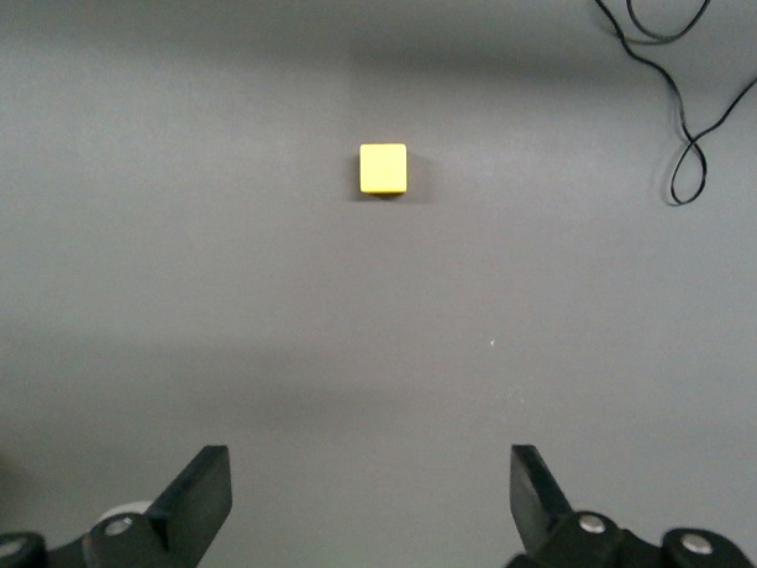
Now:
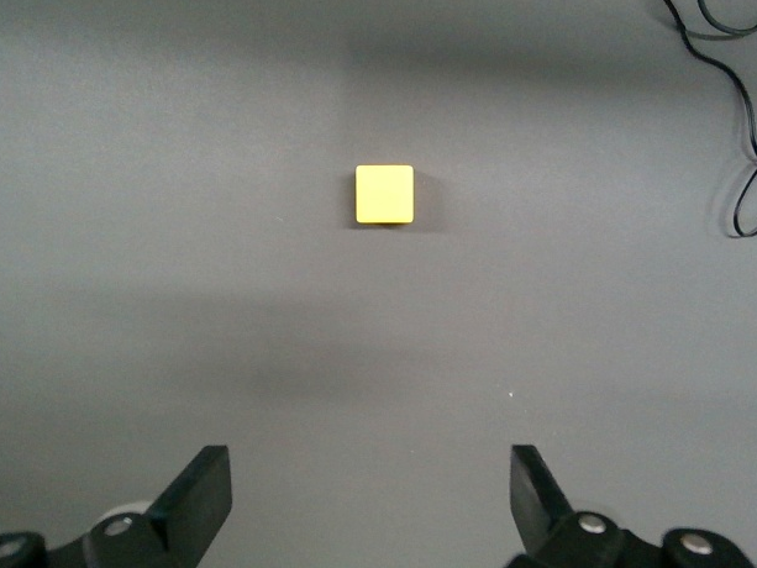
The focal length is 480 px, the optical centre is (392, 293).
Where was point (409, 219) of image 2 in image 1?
[403, 188]
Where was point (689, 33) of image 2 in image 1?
[627, 40]
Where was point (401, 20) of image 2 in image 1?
[395, 31]
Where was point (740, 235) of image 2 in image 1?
[678, 203]
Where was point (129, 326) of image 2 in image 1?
[166, 287]
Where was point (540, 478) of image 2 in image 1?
on the gripper
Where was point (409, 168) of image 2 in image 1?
[403, 146]
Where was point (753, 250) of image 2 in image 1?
[690, 215]
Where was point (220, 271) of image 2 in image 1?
[245, 238]
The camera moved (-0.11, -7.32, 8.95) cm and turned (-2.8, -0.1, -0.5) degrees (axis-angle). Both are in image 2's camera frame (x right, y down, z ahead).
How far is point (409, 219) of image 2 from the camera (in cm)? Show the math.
Match in image 1: (403, 188)
Lens distortion: small
With the camera's turn undone = (403, 188) rotated by (2.8, 0.1, 0.5) degrees = (405, 163)
Shift in y = 163 - 219 = -56 px
Pixels from centre = 163 - 293 = -130 px
Depth = (focal length · move down - pixels from centre · move ahead) / shift = (480 · (-7.32) - (-130) · 8.95) / (-56) = (-3513.6 - (-1163.5)) / (-56) = -2350.1 / (-56) = 42.0 cm
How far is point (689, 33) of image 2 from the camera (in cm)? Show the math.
Match in image 1: (627, 40)
Lens distortion: small
With the camera's turn undone = (627, 40) rotated by (2.8, 0.1, 0.5) degrees = (637, 11)
Shift in x = 637 - 689 = -52 px
Pixels from centre = 637 - 392 = 245 px
Depth = (focal length · move right - pixels from centre · move ahead) / shift = (480 · (-0.11) - 245 · 8.95) / (-52) = (-52.8 - 2192.75) / (-52) = -2245.55 / (-52) = 43.2 cm
